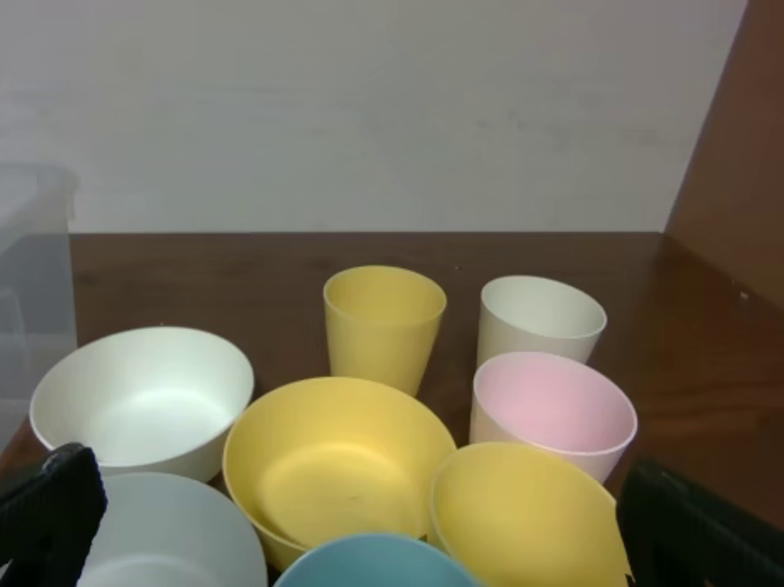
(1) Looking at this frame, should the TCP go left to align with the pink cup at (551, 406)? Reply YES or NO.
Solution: NO
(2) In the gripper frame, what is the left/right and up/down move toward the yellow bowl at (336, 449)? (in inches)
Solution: 0.4 in to the left / 6.0 in down
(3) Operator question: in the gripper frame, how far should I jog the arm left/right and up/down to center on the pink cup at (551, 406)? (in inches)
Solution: 4.4 in to the right / 4.4 in down
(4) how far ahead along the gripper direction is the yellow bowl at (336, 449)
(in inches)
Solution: 7.6 in
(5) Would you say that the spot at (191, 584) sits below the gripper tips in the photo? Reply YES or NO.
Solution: YES
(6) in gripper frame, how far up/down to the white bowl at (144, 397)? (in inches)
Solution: 5.4 in down
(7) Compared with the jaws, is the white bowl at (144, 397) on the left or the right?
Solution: left
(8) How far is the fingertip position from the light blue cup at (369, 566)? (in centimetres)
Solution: 11.7 cm
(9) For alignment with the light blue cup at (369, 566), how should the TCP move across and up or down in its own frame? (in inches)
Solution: 0.2 in to the right / 3.8 in down
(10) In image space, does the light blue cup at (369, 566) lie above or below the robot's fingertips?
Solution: below
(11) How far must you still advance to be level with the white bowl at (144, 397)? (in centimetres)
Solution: 22.4 cm
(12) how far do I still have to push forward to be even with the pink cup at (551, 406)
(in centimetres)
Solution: 18.3 cm
